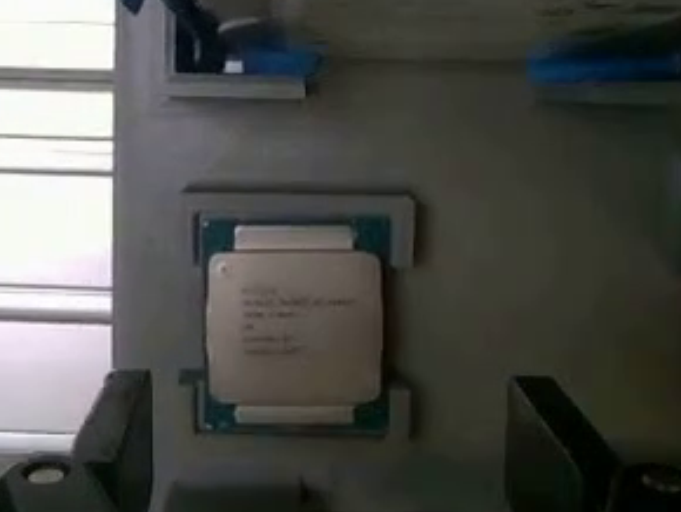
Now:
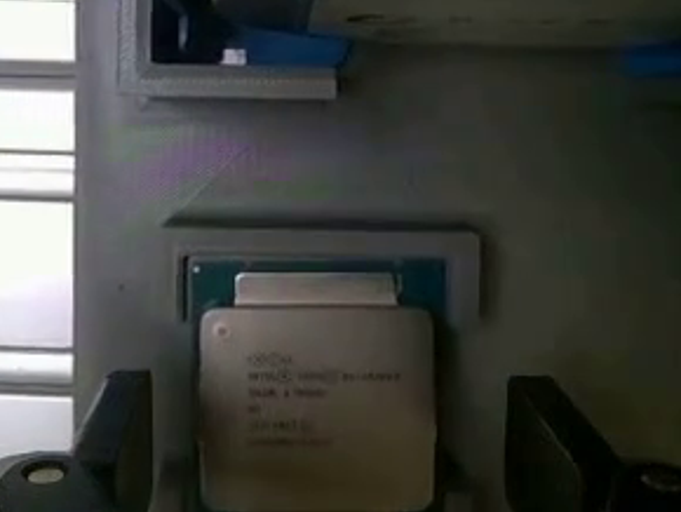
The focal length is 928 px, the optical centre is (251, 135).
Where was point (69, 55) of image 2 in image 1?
[109, 65]
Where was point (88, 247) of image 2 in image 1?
[123, 210]
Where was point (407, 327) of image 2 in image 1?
[360, 266]
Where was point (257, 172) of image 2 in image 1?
[250, 153]
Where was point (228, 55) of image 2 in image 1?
[229, 65]
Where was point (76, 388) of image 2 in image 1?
[114, 320]
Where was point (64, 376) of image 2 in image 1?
[105, 310]
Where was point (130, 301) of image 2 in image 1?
[155, 250]
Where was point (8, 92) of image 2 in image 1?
[62, 93]
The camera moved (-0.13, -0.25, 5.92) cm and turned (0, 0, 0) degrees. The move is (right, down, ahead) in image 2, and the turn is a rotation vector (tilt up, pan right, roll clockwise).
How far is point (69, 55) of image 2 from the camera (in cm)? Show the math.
In image 1: (109, 65)
Lens distortion: small
Corrected for the turn = (109, 65) rotated by (0, 0, 0) degrees = (109, 65)
Parallax in x = 109 - 69 = 40 px
Pixels from centre = 109 - 251 = -142 px
Depth = (focal length * move right - pixels from centre * move ahead) / parallax = (928 * (-0.13) - (-142) * 5.92) / 40 = (-120.64 - (-840.64)) / 40 = 720 / 40 = 18.0 cm
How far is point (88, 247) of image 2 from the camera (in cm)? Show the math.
In image 1: (123, 210)
Lens distortion: small
Corrected for the turn = (123, 210) rotated by (0, 0, 0) degrees = (123, 210)
Parallax in y = 210 - 247 = -37 px
Pixels from centre = 210 - 135 = 75 px
Depth = (focal length * move down - pixels from centre * move ahead) / parallax = (928 * (-0.25) - 75 * 5.92) / (-37) = (-232 - 444) / (-37) = -676 / (-37) = 18.3 cm
